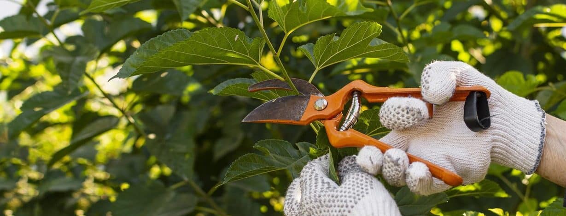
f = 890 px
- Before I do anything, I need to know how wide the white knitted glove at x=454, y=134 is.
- approx. 107 mm
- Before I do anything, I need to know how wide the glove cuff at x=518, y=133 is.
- approx. 66 mm
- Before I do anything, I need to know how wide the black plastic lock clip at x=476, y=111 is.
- approx. 22 mm
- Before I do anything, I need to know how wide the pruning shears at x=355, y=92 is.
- approx. 57 mm
